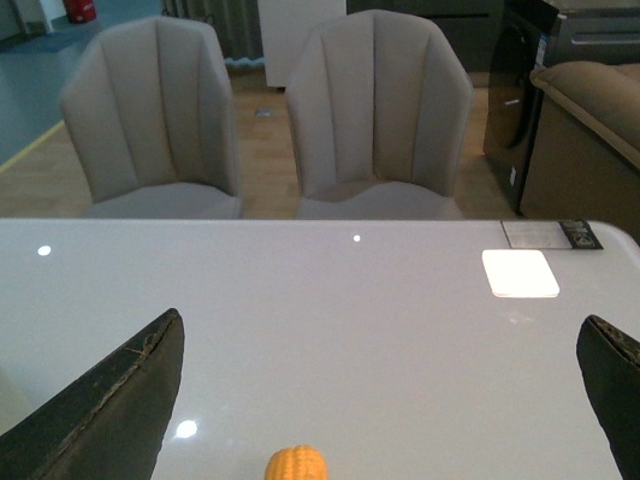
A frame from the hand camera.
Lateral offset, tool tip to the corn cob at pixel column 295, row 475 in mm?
44 millimetres to the left
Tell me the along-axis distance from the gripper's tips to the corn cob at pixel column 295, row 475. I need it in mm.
145 millimetres
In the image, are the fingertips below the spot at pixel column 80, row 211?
yes
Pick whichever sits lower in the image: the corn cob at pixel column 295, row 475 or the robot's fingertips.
the corn cob at pixel column 295, row 475
